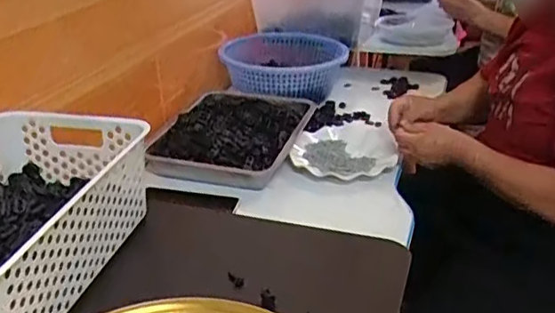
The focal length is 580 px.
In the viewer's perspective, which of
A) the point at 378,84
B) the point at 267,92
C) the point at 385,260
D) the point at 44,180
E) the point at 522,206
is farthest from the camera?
the point at 378,84

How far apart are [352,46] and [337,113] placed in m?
0.47

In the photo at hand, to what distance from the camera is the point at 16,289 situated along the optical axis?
1.496 ft

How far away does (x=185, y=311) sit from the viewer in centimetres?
52.5

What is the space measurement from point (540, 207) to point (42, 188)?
66.5 cm

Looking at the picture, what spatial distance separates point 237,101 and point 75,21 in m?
0.41

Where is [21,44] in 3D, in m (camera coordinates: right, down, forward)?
(-0.581, -0.254, 1.327)

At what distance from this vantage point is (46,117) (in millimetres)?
696

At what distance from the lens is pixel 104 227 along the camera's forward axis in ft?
1.94

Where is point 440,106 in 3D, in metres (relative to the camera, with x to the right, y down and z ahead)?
(0.295, -0.091, 1.056)

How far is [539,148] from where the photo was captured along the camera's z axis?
2.898 feet

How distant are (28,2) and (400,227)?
940 millimetres

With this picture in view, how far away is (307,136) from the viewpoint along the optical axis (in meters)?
1.09

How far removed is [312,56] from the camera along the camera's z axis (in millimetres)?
1396

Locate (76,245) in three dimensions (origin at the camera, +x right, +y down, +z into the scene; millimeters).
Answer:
(-185, 82, 536)

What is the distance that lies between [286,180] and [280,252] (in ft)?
0.99

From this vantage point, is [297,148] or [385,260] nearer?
[385,260]

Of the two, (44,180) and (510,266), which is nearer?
(44,180)

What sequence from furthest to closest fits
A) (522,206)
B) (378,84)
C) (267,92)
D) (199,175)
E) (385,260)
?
1. (378,84)
2. (267,92)
3. (199,175)
4. (522,206)
5. (385,260)

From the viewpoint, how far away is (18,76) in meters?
1.37

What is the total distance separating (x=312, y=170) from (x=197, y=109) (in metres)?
0.27

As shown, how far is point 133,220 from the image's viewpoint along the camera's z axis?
25.79 inches

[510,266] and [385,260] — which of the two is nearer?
[385,260]
